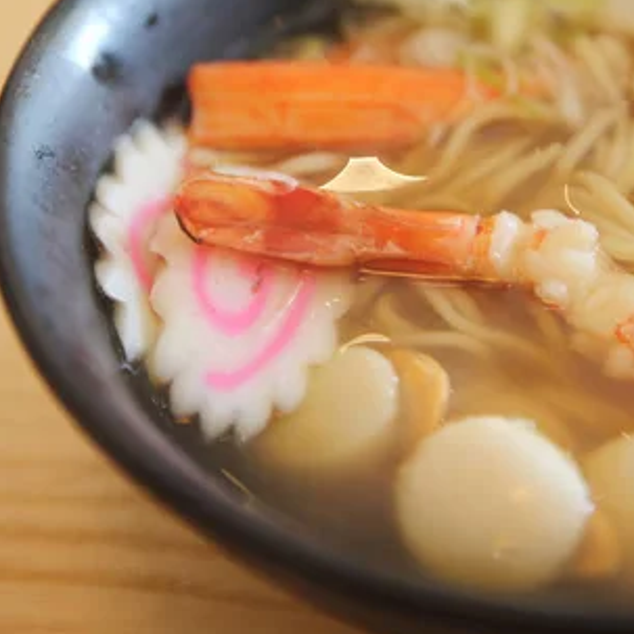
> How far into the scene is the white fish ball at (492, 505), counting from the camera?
Roughly 27.0 cm.
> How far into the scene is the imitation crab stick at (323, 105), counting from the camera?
Roughly 33.9 cm.
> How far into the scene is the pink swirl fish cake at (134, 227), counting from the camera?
Roughly 30.9 cm.
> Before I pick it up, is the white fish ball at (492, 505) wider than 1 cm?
Yes
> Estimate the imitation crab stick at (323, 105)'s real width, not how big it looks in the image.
I'd put it at 1.5 cm.
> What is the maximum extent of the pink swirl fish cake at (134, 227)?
Approximately 3.9 cm.
